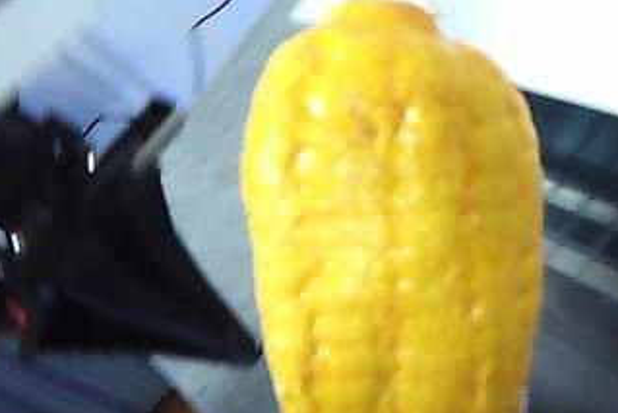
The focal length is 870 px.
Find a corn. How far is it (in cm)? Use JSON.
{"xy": [390, 297], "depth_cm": 10.3}
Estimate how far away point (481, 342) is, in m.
0.11
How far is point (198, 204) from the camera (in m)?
0.86
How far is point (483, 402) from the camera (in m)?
0.11
